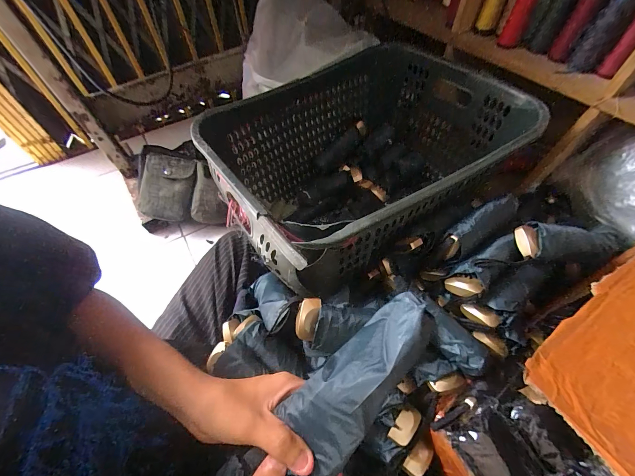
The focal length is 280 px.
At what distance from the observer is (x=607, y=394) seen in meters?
0.260

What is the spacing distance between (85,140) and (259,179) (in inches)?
30.00

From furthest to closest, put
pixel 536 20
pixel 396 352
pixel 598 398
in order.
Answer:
pixel 536 20 > pixel 598 398 > pixel 396 352

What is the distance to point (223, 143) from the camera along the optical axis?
59.2cm

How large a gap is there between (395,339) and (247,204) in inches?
10.52

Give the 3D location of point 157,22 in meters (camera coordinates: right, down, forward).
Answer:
(-0.464, -0.627, 0.828)

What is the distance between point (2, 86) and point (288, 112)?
832 millimetres

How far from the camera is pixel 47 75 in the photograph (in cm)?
60.0

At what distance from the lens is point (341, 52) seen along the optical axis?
2.464ft

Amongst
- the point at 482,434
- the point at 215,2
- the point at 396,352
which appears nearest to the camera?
the point at 396,352

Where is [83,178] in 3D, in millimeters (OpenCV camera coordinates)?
(-760, -192, 924)

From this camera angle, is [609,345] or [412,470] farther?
[412,470]

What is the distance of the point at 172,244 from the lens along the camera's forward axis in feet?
3.310

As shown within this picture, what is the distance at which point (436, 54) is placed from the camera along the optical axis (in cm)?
66.1

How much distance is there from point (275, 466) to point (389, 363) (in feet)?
0.372

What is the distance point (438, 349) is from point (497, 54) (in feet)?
2.087

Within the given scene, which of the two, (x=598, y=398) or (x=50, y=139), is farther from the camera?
(x=50, y=139)

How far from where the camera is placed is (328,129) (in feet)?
2.410

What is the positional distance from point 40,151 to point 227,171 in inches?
36.35

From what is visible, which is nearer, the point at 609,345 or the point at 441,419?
the point at 609,345

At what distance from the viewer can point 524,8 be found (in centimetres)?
57.3

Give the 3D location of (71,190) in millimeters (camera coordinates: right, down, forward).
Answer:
(-806, -157, 934)

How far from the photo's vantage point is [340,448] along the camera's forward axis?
0.673 ft
